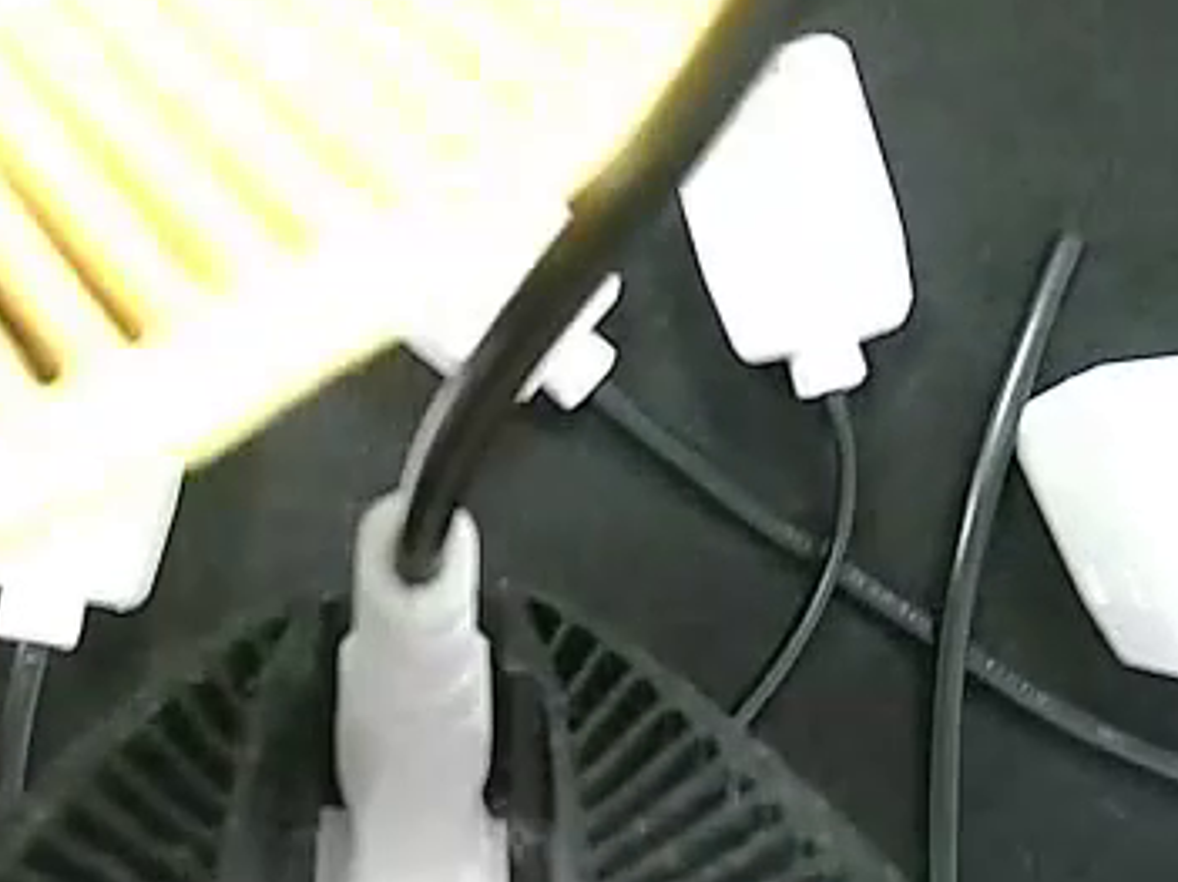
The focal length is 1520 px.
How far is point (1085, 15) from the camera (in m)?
0.28
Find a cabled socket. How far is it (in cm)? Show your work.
Location: (411, 809)
Edges: (333, 724), (491, 724)
Size in pixels = 491 - 333 = 158 px
Actual size ≈ 1.3 cm
Distance from the camera = focal length · actual size / size in pixels = 1520 · 1.3 / 158 = 12.5 cm
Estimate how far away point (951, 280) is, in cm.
26.4
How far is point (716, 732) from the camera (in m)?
0.11
